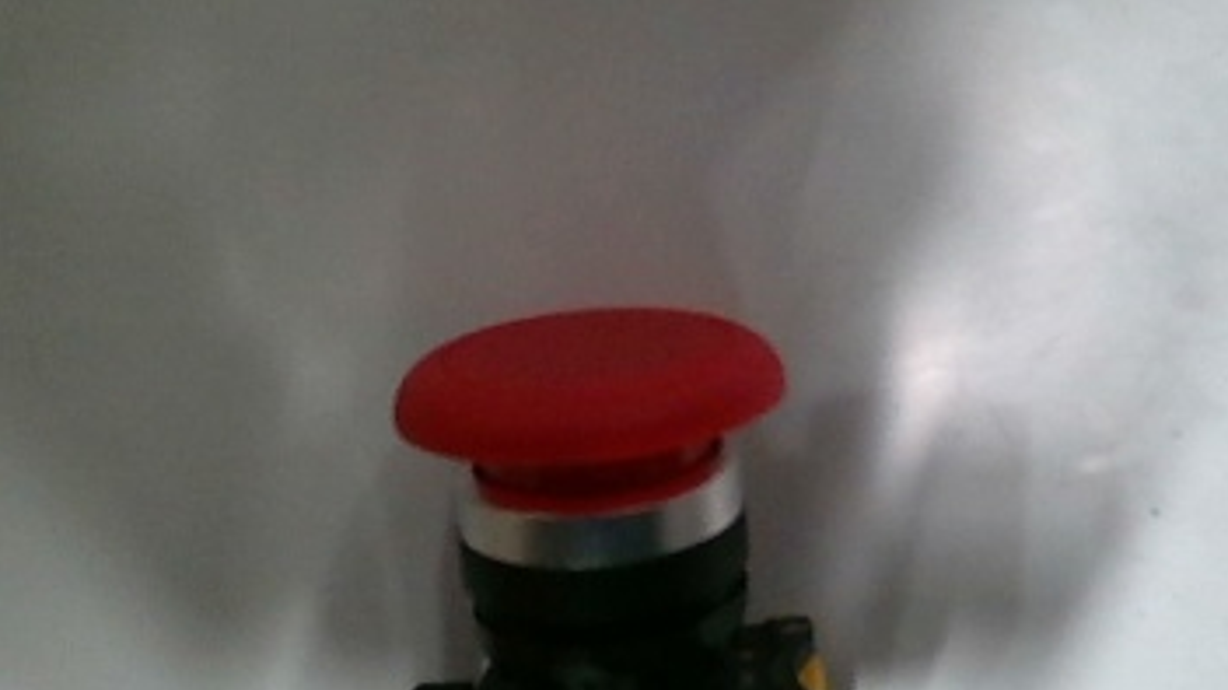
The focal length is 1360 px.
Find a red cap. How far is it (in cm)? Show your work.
Location: (579, 415)
Endpoints: (397, 411), (764, 411)
Span in the image = 764 - 397 = 367 px
Actual span ≈ 3.7 cm
Depth = focal length · actual span / span in the image = 1360 · 3.7 / 367 = 13.7 cm
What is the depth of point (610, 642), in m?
0.136
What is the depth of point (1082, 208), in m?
0.160
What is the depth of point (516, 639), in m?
0.138
